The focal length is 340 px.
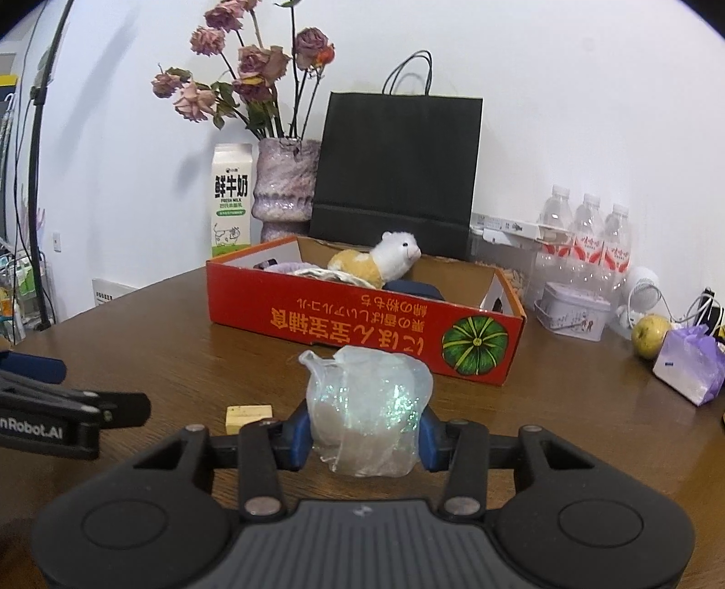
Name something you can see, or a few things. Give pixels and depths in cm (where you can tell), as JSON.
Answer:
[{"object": "mottled vase", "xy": [285, 184], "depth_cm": 54.3}, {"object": "purple pouch", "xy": [689, 364]}, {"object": "milk carton", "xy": [232, 200], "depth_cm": 54.9}, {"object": "pear", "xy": [650, 336], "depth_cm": 36.3}, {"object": "black paper bag", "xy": [400, 170], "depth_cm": 49.6}, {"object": "small tin", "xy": [574, 311], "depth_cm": 43.6}]

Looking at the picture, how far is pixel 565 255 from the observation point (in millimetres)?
499

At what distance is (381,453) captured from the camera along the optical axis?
0.11m

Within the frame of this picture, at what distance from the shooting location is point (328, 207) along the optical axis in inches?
21.41

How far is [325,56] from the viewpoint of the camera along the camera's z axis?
374 mm

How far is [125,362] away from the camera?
26.4 centimetres

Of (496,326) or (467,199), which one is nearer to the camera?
(496,326)

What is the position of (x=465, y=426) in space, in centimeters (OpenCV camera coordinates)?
(3.0, 3.8, 9.1)

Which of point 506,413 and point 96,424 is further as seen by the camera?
point 506,413

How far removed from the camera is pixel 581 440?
217 millimetres

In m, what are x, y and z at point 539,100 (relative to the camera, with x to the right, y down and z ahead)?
(0.319, -0.365, 0.487)

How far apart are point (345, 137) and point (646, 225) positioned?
1.903ft

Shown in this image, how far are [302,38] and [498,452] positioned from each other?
559mm

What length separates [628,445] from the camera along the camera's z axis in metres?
0.20

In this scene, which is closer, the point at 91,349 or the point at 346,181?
the point at 91,349

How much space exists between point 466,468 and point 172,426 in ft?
0.69

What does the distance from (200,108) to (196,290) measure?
306 millimetres

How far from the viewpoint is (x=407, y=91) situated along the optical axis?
55.8 centimetres
